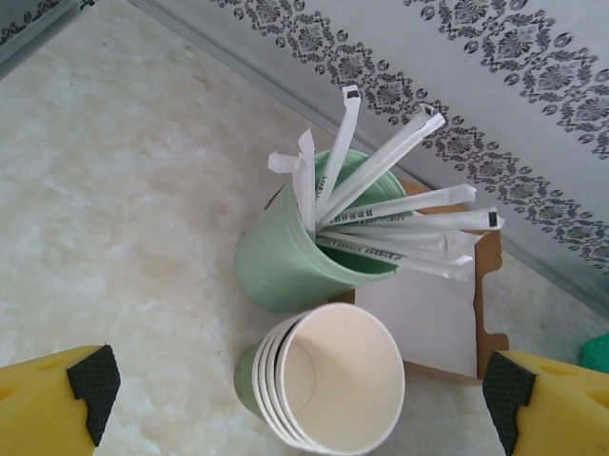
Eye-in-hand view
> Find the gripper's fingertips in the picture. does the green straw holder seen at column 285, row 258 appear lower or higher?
The green straw holder seen at column 285, row 258 is higher in the picture.
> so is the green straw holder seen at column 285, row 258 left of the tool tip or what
yes
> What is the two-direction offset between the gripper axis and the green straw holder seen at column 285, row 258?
It's 1.1 cm left and 7.2 cm down.
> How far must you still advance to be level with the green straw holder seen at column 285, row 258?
Still 17.7 cm.
